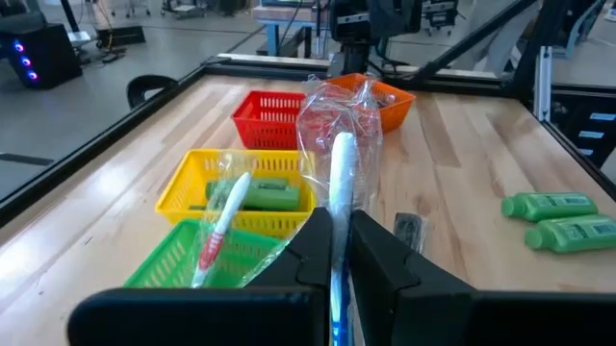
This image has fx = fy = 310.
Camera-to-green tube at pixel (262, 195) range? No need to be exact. About 13 inches.
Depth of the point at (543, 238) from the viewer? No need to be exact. About 13 inches.
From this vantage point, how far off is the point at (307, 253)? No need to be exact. About 3 inches.
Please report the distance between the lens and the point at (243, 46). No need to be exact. About 159 inches.
